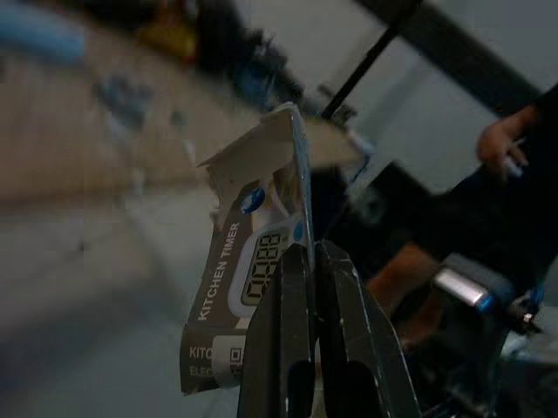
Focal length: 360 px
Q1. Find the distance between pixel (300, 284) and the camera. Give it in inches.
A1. Roughly 3.3in

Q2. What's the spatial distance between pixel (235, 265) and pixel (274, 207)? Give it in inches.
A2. Roughly 1.1in

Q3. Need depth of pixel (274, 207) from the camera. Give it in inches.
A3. Roughly 5.6in

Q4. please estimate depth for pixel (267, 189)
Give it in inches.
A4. Roughly 6.0in

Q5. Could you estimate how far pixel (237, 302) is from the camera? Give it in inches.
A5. Roughly 4.7in

